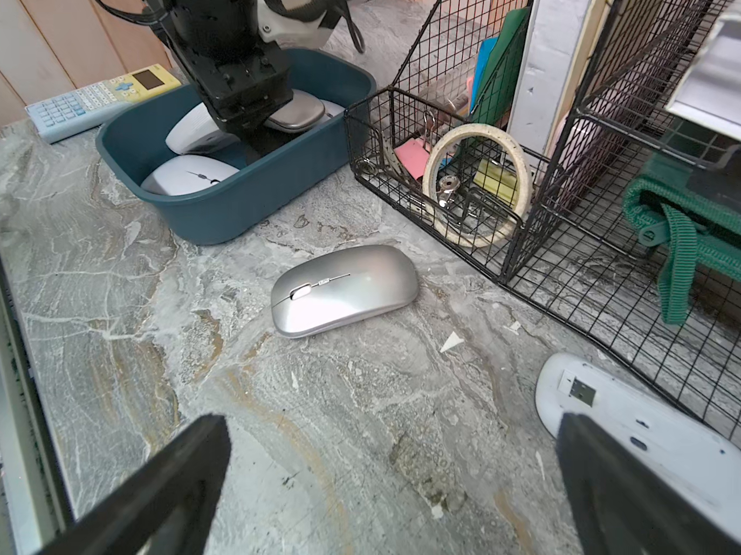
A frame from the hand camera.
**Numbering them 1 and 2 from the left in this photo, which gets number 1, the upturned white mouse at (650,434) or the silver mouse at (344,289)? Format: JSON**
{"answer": "the silver mouse"}

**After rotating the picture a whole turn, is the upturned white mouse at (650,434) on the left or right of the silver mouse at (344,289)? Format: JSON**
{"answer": "right"}

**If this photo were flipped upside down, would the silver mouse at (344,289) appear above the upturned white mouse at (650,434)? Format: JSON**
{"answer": "no"}

